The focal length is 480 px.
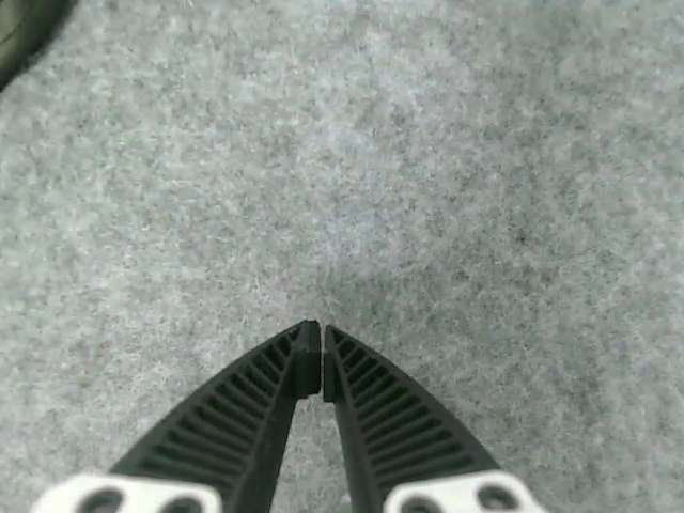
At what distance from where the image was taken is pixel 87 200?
183mm

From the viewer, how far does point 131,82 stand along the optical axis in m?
0.18

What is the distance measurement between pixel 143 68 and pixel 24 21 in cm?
4.0

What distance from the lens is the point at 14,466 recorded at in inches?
6.84

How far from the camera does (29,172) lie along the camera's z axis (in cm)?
18.1

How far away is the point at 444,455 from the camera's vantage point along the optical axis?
83mm

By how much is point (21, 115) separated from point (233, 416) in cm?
15.6

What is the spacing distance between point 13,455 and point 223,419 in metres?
0.14

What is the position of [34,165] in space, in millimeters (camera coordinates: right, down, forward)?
(-119, -35, 181)

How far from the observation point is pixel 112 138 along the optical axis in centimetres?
18.5

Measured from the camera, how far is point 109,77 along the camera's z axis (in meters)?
0.18

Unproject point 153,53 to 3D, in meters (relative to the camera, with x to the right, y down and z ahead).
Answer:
(-0.075, -0.077, 0.183)

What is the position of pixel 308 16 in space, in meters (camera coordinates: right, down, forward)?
(-0.016, -0.090, 0.181)

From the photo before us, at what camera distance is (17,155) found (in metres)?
0.18

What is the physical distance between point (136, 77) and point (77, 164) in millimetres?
40

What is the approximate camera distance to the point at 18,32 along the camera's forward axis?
166mm
